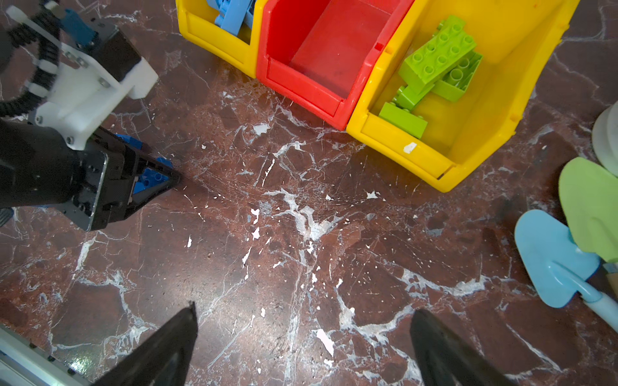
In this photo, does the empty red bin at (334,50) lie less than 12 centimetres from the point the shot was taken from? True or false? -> False
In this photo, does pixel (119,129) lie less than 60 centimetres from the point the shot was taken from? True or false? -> True
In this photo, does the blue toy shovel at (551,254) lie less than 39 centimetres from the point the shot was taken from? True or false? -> True
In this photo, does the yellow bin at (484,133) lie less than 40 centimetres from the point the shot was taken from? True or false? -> True
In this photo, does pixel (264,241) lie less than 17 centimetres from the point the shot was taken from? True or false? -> False
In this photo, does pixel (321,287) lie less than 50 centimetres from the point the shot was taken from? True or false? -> True
